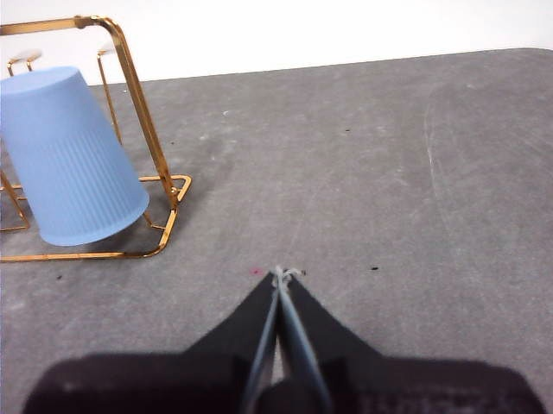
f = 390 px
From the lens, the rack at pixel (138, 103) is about 31 centimeters away.
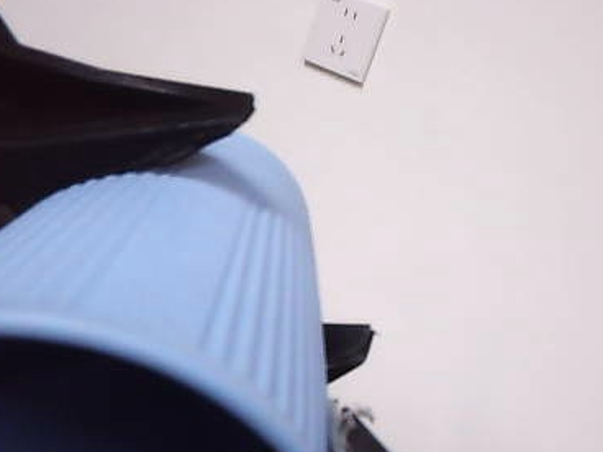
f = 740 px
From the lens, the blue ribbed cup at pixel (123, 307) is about 10 centimeters away.
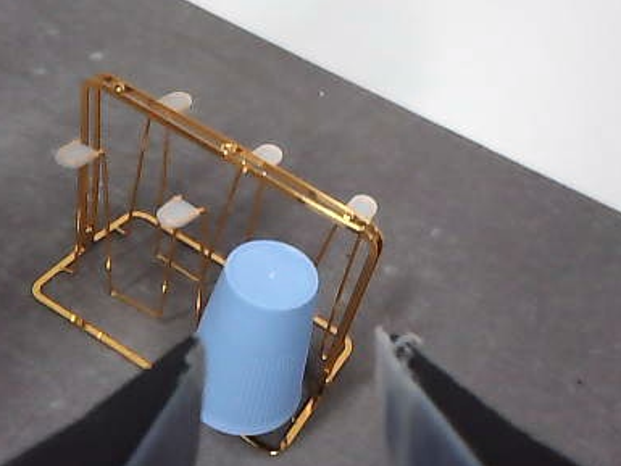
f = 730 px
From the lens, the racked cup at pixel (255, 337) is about 41 centimeters away.
